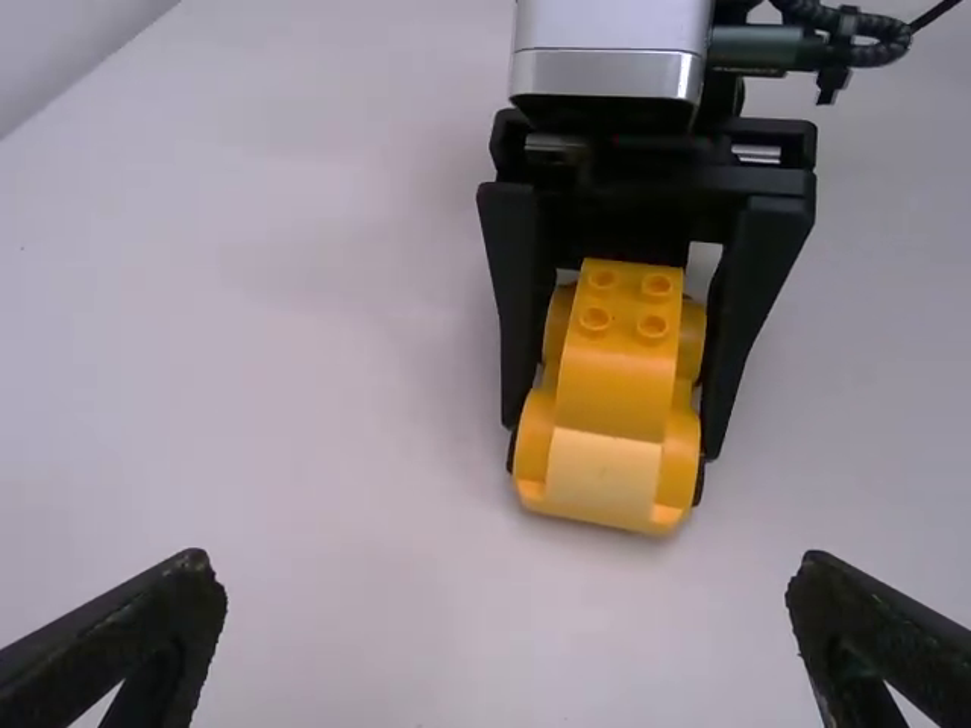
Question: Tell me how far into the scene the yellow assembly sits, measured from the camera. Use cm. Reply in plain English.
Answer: Maybe 17.3 centimeters.

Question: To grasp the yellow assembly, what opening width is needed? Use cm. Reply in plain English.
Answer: Roughly 4.8 centimeters.

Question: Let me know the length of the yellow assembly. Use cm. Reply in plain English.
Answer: Around 8.0 centimeters, longest side.

